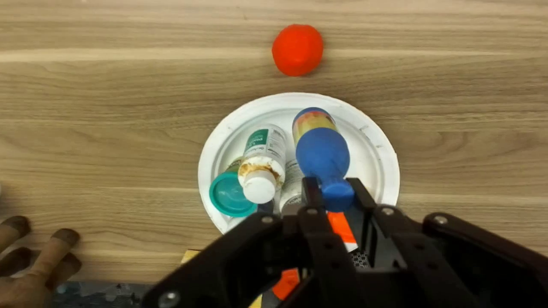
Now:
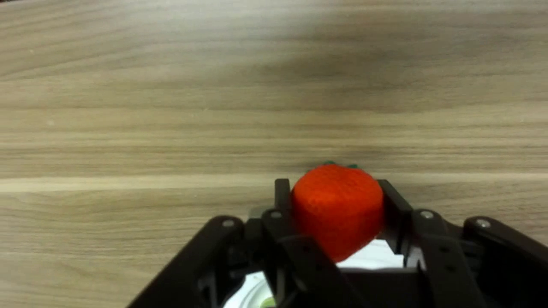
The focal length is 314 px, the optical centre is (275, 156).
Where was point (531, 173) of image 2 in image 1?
[410, 50]
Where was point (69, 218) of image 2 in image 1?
[86, 86]
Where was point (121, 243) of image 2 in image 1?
[127, 109]
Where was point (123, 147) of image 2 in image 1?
[137, 23]
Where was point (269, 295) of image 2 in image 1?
[238, 150]
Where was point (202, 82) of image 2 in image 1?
out of view
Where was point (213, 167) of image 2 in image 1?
[204, 41]
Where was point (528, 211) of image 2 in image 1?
[409, 79]
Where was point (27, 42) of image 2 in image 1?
out of view
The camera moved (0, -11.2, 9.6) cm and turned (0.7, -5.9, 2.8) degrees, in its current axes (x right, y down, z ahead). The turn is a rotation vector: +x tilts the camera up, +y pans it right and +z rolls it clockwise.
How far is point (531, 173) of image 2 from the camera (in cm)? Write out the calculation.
Same point in image 1: (410, 50)
Lens distortion: small
Corrected for the turn = (410, 50) rotated by (-0.7, 5.9, -2.8) degrees = (444, 41)
Disparity in y = 41 - 173 = -132 px
Pixels from centre = 41 - 156 = -115 px
Depth = (focal length * move down - pixels from centre * move ahead) / disparity = (314 * (-11.2) - (-115) * 9.6) / (-132) = (-3516.8 - (-1104)) / (-132) = -2412.8 / (-132) = 18.3 cm
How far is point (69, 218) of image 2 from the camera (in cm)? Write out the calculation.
Same point in image 1: (86, 86)
Lens distortion: small
Corrected for the turn = (86, 86) rotated by (-0.7, 5.9, -2.8) degrees = (125, 102)
Disparity in y = 102 - 218 = -116 px
Pixels from centre = 102 - 156 = -54 px
Depth = (focal length * move down - pixels from centre * move ahead) / disparity = (314 * (-11.2) - (-54) * 9.6) / (-116) = (-3516.8 - (-518.4)) / (-116) = -2998.4 / (-116) = 25.8 cm
